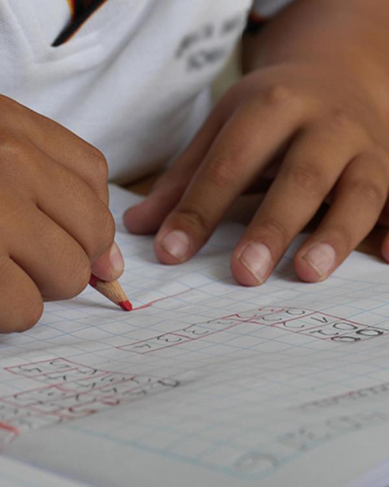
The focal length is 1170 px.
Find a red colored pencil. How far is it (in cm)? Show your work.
Pixel: (111, 291)
Endpoints: (91, 276), (131, 307)
Span in the image = sqrt((131 - 91)**2 + (307 - 276)**2) = 51 px
Physical span ~ 2.2 cm
Depth = focal length * physical span / span in the image = 1170 * 2.2 / 51 = 50.5 cm
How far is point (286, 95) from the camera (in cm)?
60.6
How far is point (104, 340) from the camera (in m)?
0.467
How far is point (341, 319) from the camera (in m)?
0.479
